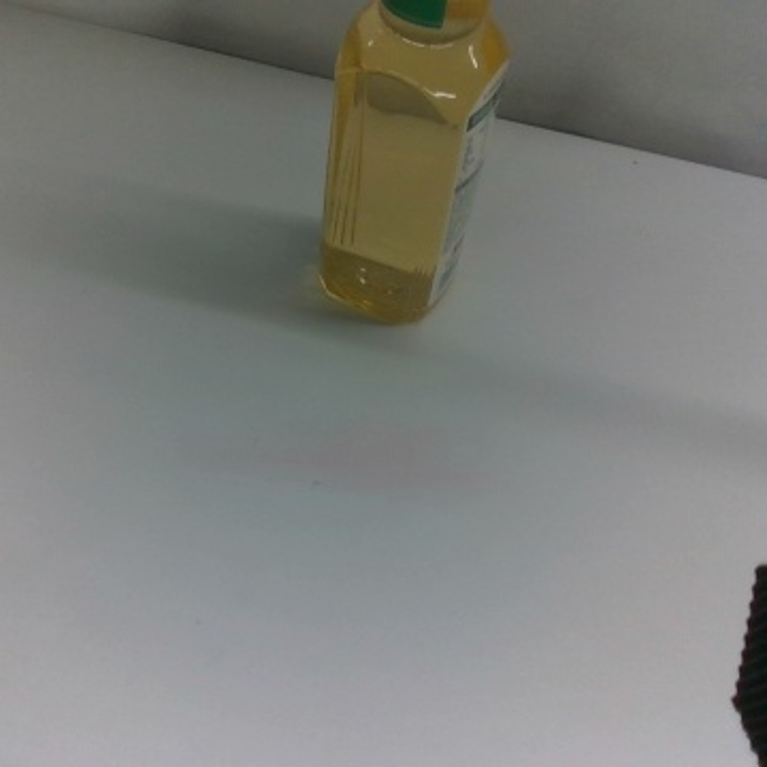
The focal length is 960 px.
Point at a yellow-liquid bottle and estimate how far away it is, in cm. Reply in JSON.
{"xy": [427, 52], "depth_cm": 35.1}
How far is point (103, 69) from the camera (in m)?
0.571
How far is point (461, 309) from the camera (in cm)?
46.8
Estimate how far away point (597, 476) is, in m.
0.411
